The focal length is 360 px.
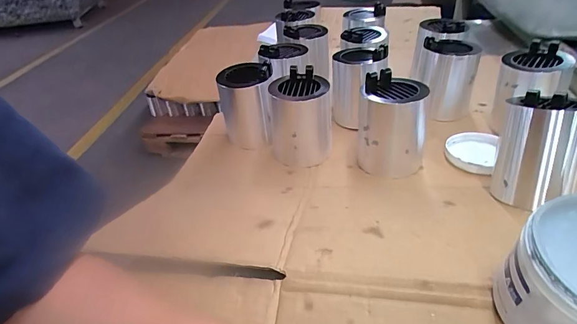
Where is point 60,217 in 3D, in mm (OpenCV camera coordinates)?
(-156, 38, 247)

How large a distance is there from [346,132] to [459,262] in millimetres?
325

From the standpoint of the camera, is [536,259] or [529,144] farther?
[529,144]

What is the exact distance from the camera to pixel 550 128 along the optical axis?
14.45 inches

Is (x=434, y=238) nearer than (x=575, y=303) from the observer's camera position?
No

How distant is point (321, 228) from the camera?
1.196ft

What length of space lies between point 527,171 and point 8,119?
471 millimetres

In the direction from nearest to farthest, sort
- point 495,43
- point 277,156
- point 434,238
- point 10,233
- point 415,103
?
point 10,233 → point 434,238 → point 415,103 → point 277,156 → point 495,43

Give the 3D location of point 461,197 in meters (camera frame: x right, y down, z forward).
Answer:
(0.208, 0.043, 0.434)

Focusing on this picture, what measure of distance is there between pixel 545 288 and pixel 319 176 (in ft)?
1.097

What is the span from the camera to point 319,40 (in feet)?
2.161

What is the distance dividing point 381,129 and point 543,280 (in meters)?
0.279

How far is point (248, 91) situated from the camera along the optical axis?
526mm

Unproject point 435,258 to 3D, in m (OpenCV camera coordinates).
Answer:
(0.125, 0.082, 0.308)

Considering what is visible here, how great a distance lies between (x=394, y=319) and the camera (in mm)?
268

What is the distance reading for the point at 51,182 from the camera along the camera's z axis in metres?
0.249

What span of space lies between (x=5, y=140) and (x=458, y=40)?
649 millimetres

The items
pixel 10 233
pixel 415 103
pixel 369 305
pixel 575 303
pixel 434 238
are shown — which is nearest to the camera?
pixel 575 303

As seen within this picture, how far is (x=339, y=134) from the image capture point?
593 millimetres

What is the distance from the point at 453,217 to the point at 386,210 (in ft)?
0.227

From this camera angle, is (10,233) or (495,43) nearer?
(10,233)

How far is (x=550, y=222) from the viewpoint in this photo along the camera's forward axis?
220mm

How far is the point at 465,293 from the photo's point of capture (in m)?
0.276
